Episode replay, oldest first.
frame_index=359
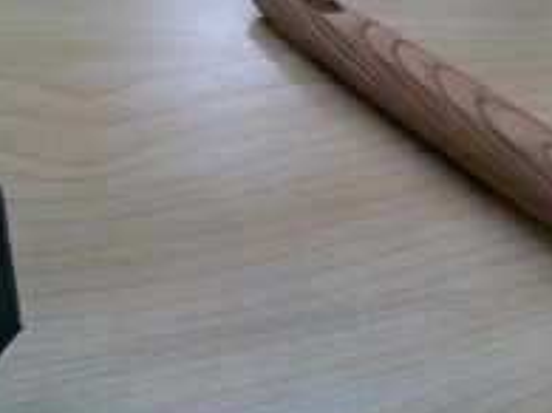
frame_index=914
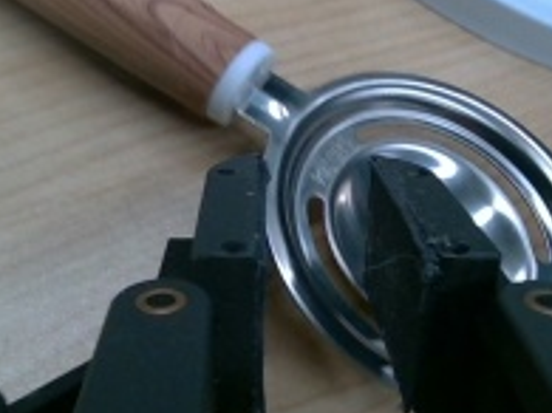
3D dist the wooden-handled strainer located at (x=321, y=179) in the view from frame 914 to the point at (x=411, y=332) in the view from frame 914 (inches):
1.3
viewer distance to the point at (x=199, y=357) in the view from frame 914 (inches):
2.4
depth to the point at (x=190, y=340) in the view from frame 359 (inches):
4.9
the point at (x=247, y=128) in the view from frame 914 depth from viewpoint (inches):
5.0
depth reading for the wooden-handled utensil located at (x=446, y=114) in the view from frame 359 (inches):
6.4
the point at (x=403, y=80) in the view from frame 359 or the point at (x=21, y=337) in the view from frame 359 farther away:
point at (x=403, y=80) in the view from frame 359
